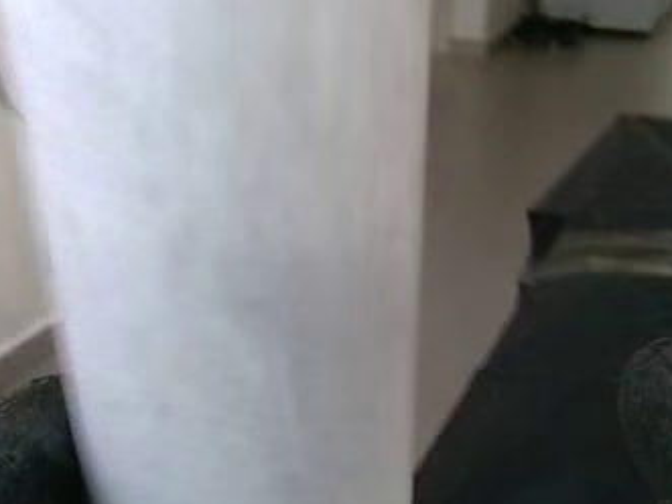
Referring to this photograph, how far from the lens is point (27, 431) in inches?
3.06

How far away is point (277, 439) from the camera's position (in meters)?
0.07

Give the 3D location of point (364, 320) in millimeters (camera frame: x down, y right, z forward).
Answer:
(6, 3, 76)

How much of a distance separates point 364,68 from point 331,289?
0.02 metres

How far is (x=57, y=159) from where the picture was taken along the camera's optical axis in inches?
2.68

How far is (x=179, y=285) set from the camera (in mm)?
68

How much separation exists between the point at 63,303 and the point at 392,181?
0.03 meters

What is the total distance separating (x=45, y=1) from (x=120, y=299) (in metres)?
0.03

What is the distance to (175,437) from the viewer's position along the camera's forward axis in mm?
73

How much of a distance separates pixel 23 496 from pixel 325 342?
3.1 cm

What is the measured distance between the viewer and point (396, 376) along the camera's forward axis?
8.3 cm

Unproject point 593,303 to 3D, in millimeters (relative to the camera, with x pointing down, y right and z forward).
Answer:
(24, 116, 375)

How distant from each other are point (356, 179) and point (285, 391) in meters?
0.02

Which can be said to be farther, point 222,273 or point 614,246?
point 614,246

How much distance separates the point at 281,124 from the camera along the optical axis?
0.210 ft

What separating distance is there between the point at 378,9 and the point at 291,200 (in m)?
0.02

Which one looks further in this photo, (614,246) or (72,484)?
(614,246)

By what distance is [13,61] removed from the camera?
0.225 ft

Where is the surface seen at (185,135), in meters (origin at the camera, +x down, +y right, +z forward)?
(-0.009, -0.011, 0.063)

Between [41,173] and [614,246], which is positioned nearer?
[41,173]

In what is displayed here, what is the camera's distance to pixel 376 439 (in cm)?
8.2
